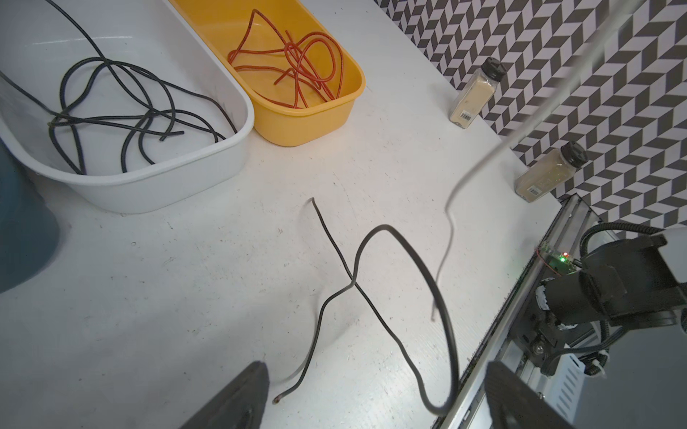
Operator: Based on this photo, what's the distance between the point at [449, 65] and the table at [186, 280]?
A: 99 centimeters
B: 67 centimeters
Robot: B
Operator: Based on this photo, what's the distance between the point at [147, 192] and the point at [587, 124]?
A: 32 centimeters
B: 156 centimeters
C: 343 centimeters
D: 71 centimeters
Robot: D
Operator: Based on this photo, what's the distance between the point at [406, 29] and the point at [197, 106]?
A: 36 centimeters
B: 24 centimeters
C: 56 centimeters
Robot: C
Operator: Based on this photo, what's the distance between the point at [407, 265] and the point at [91, 382]?
A: 30 centimeters
B: 60 centimeters
C: 121 centimeters
Robot: A
Operator: Where along the depth axis is the table at [186, 280], counting from the camera?
A: 42 centimeters
B: 75 centimeters
C: 23 centimeters
Robot: C
Operator: how far away is the point at [91, 382] from the camera in this shot
A: 19 centimeters
B: 13 centimeters
Robot: A
